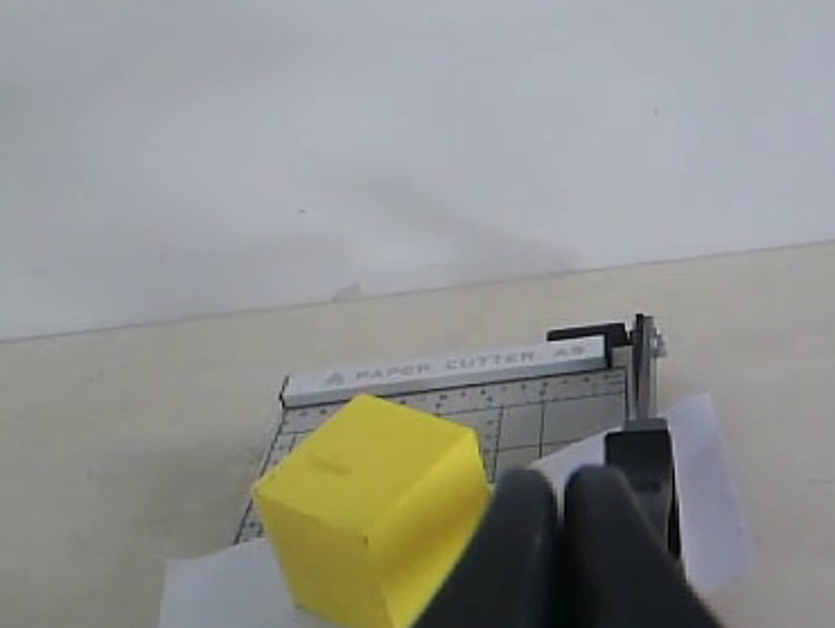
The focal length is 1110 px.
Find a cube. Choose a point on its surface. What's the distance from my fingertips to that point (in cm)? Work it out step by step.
Where the fingertips would meet: pixel (560, 551), depth ≈ 12.1 cm
Cube: pixel (373, 509), depth ≈ 39.4 cm
Forward = object depth - fingertip depth = 39.4 - 12.1 = 27.3 cm
Right of the fingertips ≈ -6.6 cm
Down from the fingertips ≈ 6.3 cm
Total distance = sqrt(forward^2 + right^2 + down^2) = sqrt(27.3^2 + (-6.6)^2 + 6.3^2) = 28.8 cm
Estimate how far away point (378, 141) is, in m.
0.659
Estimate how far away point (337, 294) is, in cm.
71.9
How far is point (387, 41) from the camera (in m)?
0.625
